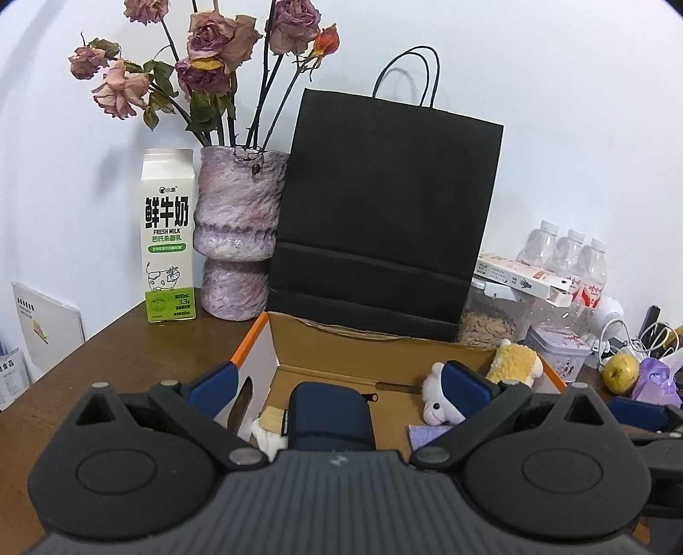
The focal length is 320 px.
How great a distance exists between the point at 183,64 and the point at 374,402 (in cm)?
41.4

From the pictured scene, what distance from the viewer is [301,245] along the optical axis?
39.7cm

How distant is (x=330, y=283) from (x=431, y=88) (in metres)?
0.337

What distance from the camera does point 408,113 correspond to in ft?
1.098

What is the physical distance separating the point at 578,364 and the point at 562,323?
0.089 meters

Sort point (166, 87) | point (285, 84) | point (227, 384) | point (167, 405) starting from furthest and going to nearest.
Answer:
point (285, 84) > point (166, 87) > point (227, 384) > point (167, 405)

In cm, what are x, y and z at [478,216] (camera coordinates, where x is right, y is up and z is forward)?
(16.7, 8.3, 35.4)

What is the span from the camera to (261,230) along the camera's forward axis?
1.310ft

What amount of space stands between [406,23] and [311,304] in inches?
18.34

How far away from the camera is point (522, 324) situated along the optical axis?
0.419 m

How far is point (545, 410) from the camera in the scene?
7.8 centimetres

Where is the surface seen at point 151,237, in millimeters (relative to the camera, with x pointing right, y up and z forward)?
(-239, 60, 350)

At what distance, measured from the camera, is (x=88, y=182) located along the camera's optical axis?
0.504 metres

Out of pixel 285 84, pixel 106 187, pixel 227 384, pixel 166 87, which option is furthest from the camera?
pixel 106 187

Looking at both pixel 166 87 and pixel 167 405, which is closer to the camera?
pixel 167 405

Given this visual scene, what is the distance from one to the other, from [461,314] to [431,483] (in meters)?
0.388

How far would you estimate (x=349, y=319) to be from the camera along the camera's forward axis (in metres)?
0.419

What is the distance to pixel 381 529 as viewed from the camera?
4.0 cm

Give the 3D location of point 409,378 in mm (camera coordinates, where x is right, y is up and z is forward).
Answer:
(79, -108, 348)

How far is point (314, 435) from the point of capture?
21.4 centimetres

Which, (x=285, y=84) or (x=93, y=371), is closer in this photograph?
(x=93, y=371)

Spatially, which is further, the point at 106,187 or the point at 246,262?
the point at 106,187

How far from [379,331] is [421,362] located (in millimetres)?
93
